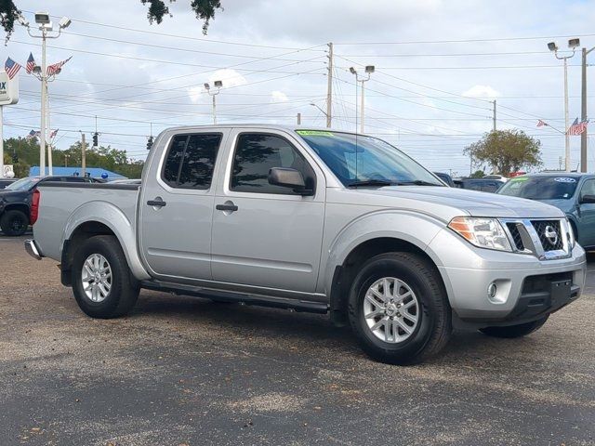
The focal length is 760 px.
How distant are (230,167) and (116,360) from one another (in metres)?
2.01

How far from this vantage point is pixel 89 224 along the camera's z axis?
25.9 feet

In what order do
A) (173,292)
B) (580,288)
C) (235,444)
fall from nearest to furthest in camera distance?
(235,444) < (580,288) < (173,292)

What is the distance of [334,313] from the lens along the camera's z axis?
607cm

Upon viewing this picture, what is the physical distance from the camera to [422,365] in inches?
228

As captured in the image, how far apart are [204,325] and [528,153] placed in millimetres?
58165

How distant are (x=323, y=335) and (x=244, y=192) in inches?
58.8

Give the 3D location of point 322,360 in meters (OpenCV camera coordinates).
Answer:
(0.19, 1.08, 6.00)

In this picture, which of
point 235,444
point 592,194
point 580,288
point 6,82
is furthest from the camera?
point 6,82

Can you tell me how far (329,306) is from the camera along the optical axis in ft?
20.0

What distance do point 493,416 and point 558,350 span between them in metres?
2.09

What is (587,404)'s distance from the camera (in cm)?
482

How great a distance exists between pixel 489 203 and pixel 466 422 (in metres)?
1.94

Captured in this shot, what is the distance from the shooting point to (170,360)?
5.93m

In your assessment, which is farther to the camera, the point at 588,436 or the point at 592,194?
the point at 592,194

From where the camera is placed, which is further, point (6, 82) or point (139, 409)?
point (6, 82)

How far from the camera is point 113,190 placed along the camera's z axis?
768cm

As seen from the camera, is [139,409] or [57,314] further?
[57,314]

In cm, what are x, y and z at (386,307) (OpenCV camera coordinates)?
(67, 64, 579)

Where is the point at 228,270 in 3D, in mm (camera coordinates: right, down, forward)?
(-611, 423, 6730)

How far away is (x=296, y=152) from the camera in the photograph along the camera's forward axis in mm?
6543

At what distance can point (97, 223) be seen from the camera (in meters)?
7.83

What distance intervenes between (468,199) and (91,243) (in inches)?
153
